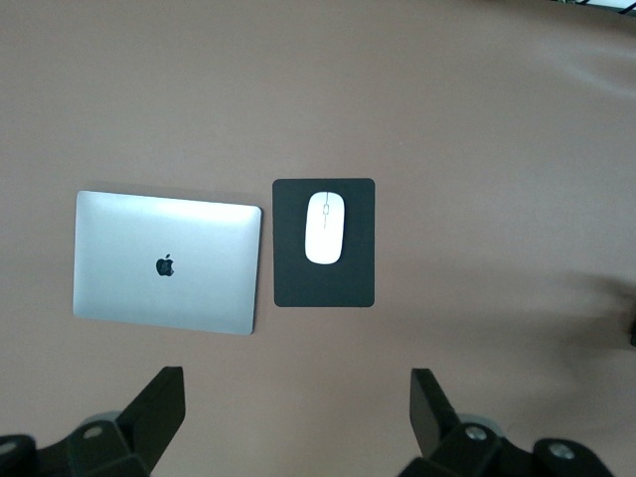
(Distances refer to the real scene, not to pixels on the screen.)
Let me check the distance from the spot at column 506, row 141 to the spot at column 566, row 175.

Around 11.2 cm.

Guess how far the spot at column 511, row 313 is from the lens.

The camera is 63.1 cm from the spot at column 511, row 313.

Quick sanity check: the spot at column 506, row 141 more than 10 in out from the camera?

yep

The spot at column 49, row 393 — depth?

Maybe 66.2 cm.

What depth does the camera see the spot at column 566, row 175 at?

Maybe 61.2 cm.

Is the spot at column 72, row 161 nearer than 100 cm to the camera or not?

yep

